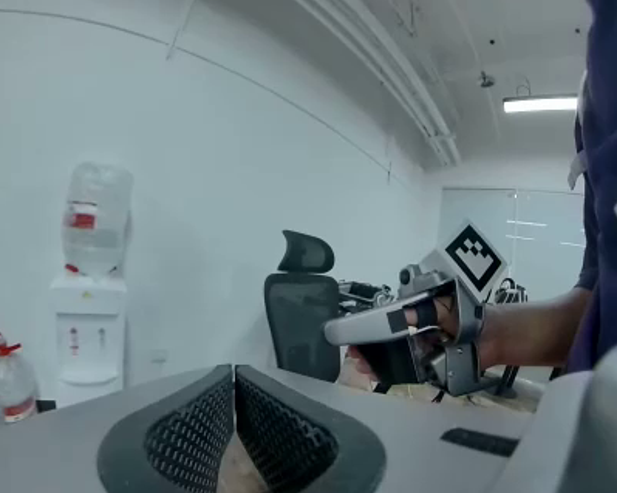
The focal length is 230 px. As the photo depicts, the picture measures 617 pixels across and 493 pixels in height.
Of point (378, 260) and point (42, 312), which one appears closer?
point (42, 312)

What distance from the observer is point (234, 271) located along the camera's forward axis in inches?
54.88

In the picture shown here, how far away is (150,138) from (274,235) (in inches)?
39.43

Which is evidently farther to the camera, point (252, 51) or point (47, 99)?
point (252, 51)

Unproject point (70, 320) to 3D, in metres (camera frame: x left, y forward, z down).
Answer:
(0.840, 0.533, 0.285)

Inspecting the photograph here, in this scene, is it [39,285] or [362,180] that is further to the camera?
[362,180]

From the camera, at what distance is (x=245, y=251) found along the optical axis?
1.44m

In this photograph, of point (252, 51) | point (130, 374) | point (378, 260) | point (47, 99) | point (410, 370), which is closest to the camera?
point (410, 370)

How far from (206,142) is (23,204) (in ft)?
3.33

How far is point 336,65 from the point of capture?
84.27 inches

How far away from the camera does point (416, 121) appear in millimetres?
2800

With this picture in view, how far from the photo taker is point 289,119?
1673 millimetres

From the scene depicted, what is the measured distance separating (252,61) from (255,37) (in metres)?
0.25

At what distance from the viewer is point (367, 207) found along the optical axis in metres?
2.54

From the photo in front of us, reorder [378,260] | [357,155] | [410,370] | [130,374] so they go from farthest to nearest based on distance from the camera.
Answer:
1. [378,260]
2. [357,155]
3. [130,374]
4. [410,370]

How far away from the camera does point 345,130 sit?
223.0 centimetres

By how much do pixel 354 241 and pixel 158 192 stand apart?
185.8 centimetres

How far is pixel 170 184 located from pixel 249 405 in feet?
4.11

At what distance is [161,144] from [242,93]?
0.69m

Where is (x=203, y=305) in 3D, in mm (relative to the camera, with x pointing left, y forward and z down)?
(606, 1252, 356)

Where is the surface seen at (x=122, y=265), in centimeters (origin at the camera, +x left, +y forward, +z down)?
(89.2, 89.3, 9.3)

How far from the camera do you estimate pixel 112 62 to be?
0.73 meters

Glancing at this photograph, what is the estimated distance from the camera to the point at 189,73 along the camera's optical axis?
3.485ft
